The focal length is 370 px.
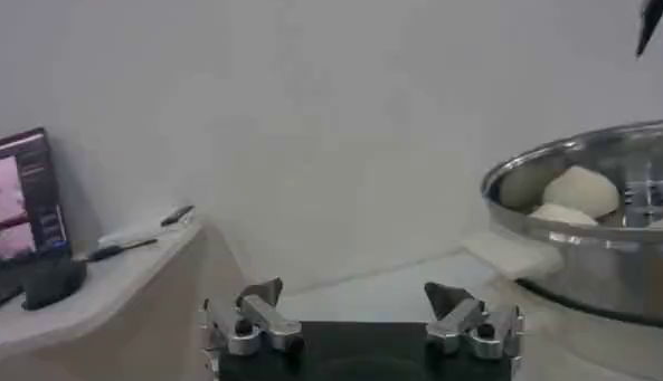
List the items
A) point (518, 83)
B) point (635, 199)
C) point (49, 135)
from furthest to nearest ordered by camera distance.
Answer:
point (49, 135) → point (518, 83) → point (635, 199)

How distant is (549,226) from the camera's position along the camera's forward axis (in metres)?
0.277

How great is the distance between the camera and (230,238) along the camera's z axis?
748 mm

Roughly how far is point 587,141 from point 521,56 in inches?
8.88

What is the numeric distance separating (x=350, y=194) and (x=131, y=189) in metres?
0.434

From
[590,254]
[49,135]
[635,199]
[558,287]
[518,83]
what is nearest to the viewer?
[590,254]

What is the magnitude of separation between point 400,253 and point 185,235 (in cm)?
40.4

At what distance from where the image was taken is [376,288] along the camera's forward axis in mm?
686

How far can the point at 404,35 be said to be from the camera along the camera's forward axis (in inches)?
24.22

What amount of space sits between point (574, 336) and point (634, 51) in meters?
0.536

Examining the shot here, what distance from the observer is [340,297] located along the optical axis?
0.694m

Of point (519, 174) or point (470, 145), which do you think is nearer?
point (519, 174)

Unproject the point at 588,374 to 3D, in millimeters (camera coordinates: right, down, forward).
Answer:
(217, 156, 303)

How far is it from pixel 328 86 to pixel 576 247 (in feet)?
1.590

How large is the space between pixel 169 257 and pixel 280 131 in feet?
0.938

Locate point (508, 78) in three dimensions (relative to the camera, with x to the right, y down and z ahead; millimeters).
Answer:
(299, -189, 620)

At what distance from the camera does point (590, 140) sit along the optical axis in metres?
0.449

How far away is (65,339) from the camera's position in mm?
406

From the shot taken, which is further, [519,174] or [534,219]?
[519,174]

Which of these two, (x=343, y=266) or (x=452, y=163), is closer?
(x=452, y=163)

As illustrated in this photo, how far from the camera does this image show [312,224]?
28.60 inches

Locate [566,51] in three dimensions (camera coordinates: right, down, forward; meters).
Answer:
(0.386, -0.227, 0.599)

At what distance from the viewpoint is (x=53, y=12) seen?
0.654 meters
